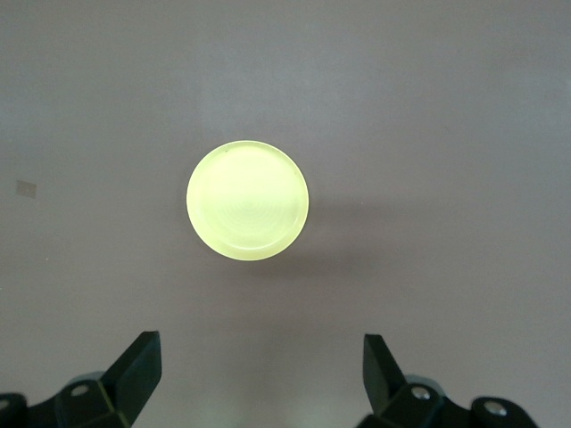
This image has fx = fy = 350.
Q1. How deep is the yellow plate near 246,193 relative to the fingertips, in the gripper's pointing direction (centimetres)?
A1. Roughly 38.4 centimetres ahead of the tips.

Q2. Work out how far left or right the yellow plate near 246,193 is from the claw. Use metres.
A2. Maybe 0.049 metres left.

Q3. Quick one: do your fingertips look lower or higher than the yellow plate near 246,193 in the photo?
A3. In the photo, the fingertips appear lower than the yellow plate near 246,193.

